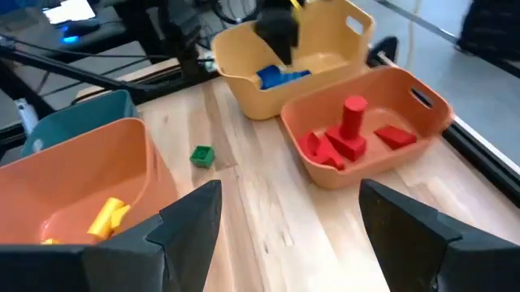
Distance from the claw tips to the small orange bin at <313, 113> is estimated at 34.0 cm.
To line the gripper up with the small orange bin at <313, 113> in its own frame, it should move 7.1 cm to the right and 4.4 cm down.
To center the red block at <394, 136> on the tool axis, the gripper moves 18.9 cm to the right and 6.9 cm down.
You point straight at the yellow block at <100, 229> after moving 25.3 cm to the left and 19.5 cm down.
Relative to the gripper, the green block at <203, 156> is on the left.
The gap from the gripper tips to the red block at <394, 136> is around 34.7 cm.
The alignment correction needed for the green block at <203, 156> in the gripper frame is 11.4 cm to the left and 12.1 cm down.
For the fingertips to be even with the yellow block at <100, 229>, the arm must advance 22.3 cm.
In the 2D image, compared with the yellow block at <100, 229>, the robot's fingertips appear higher.
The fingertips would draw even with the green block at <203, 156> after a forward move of 32.7 cm.
